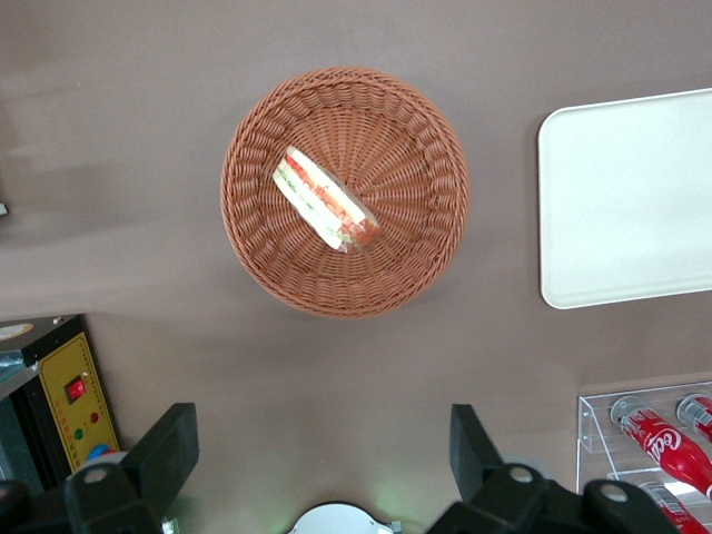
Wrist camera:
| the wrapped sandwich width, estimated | 0.056 meters. |
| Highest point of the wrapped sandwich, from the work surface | 0.129 meters. |
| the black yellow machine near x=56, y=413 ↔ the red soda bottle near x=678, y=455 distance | 0.761 meters. |
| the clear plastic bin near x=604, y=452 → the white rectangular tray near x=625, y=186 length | 0.410 meters. |
